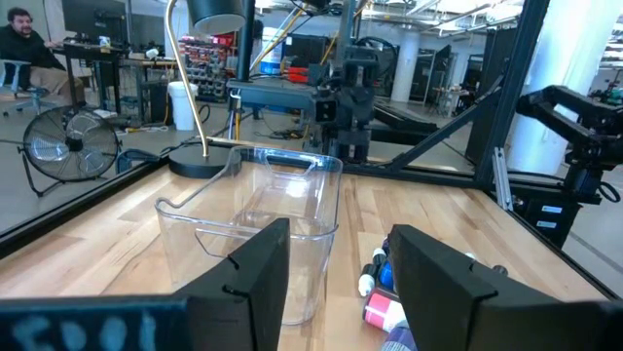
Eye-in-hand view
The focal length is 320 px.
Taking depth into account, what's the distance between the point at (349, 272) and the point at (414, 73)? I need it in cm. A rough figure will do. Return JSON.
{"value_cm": 307}
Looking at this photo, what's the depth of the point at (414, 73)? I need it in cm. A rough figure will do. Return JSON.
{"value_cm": 306}
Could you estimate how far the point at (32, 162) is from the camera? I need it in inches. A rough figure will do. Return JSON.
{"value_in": 74}
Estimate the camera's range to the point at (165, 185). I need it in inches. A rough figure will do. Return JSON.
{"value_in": 19}
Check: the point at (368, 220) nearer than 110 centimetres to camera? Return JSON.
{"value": true}
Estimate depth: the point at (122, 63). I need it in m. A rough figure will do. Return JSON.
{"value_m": 3.32}
